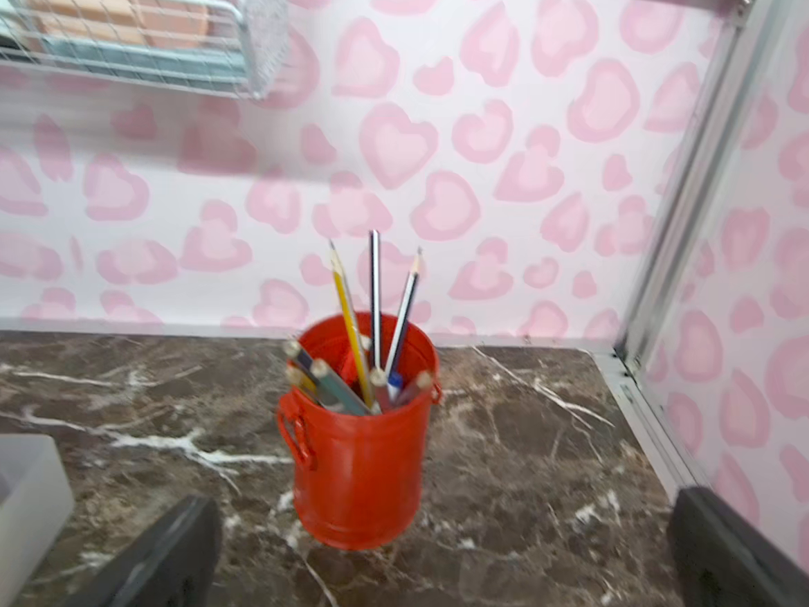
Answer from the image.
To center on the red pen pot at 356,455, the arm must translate left.
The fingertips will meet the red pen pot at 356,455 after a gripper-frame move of 4.8 cm left, 12.7 cm down and 12.9 cm forward.
